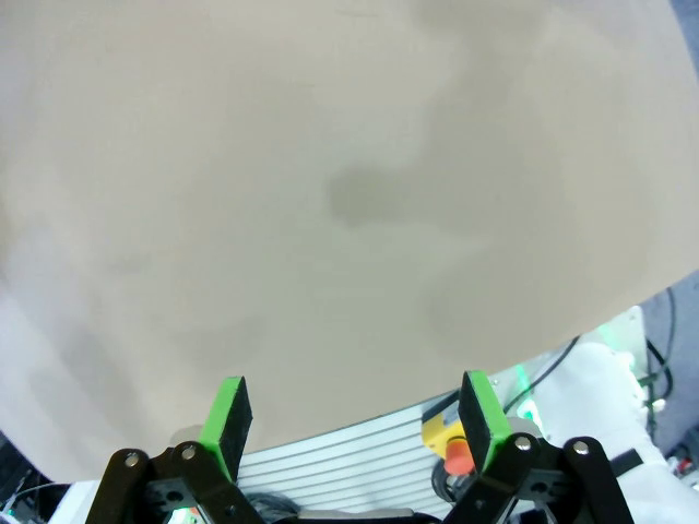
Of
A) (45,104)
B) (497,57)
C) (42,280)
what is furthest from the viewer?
(42,280)

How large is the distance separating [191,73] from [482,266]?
26.5cm

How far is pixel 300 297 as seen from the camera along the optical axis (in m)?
0.32

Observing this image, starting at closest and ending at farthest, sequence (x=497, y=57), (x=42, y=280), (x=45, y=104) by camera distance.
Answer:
(x=497, y=57)
(x=45, y=104)
(x=42, y=280)

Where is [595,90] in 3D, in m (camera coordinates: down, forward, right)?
(-0.130, 0.226, 0.178)

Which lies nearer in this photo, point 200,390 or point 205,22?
point 205,22

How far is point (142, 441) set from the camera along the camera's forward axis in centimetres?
45.3

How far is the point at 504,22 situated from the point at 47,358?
0.61m

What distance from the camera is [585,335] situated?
44.4 centimetres

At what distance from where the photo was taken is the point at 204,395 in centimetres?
39.0

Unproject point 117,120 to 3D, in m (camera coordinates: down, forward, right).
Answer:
(-0.123, 0.271, -0.191)

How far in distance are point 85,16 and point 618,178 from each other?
454mm

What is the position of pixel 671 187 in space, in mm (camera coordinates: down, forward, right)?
(-68, 245, 266)

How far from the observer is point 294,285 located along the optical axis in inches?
12.60

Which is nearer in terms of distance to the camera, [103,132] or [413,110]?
[413,110]

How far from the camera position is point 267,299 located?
328 millimetres

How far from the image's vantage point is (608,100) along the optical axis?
228 millimetres

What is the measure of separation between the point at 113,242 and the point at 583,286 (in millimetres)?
418

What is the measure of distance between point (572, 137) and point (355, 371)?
0.27 m

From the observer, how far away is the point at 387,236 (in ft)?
0.96

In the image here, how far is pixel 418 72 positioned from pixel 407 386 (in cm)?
26.6

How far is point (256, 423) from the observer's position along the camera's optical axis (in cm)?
40.0

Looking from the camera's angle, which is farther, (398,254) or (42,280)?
(42,280)
